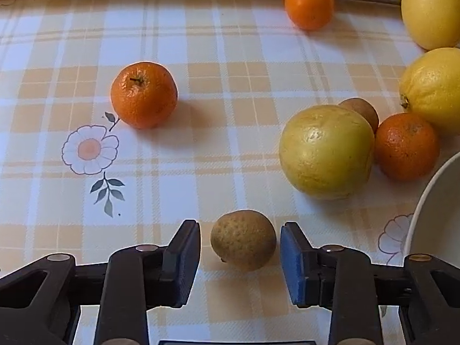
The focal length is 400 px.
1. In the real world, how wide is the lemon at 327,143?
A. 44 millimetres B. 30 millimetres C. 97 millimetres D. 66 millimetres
A.
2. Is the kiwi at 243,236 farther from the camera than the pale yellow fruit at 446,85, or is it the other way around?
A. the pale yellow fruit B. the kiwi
A.
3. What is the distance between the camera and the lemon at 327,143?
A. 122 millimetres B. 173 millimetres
B.
